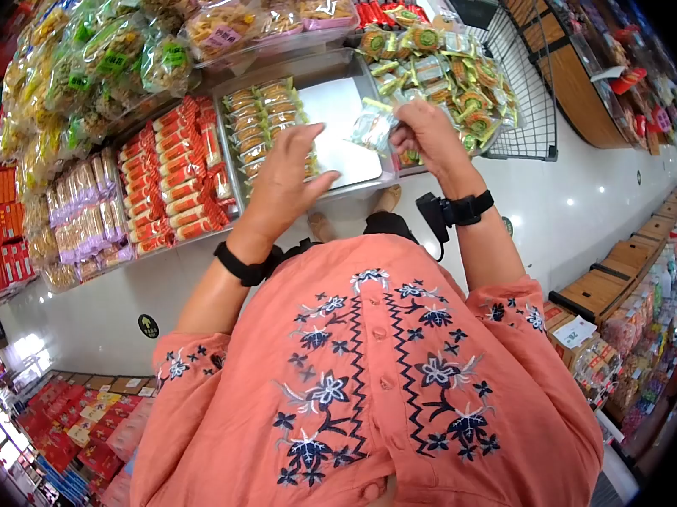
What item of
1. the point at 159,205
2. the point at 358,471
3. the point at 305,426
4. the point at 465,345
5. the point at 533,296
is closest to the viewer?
the point at 358,471

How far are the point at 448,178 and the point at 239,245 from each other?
0.28 meters

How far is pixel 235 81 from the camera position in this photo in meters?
0.41

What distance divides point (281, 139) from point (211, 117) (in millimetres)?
230

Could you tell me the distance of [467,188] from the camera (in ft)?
0.96

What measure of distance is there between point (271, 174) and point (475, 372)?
294mm

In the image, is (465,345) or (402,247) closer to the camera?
(465,345)

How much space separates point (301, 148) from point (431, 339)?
24.7 cm

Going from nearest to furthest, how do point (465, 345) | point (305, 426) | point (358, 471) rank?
point (358, 471) → point (305, 426) → point (465, 345)

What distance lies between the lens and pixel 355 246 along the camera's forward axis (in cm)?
35.5

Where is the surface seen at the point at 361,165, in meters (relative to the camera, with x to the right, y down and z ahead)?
(0.047, -0.180, 0.509)

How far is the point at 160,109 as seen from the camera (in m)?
0.38

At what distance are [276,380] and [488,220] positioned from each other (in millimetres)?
305

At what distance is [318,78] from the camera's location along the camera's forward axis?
0.49 meters

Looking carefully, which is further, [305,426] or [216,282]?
[216,282]

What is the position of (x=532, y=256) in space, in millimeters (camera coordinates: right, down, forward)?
(1496, 26, 1593)

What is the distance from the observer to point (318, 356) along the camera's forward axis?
195 mm

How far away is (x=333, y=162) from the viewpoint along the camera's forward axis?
1.699ft

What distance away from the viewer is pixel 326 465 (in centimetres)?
11.5

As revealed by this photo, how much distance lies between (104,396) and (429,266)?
92.08 inches

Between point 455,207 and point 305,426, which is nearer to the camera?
point 305,426

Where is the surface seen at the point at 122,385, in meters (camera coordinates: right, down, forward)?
(-1.645, 1.039, 1.284)

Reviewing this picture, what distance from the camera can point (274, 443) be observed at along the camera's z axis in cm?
13.1
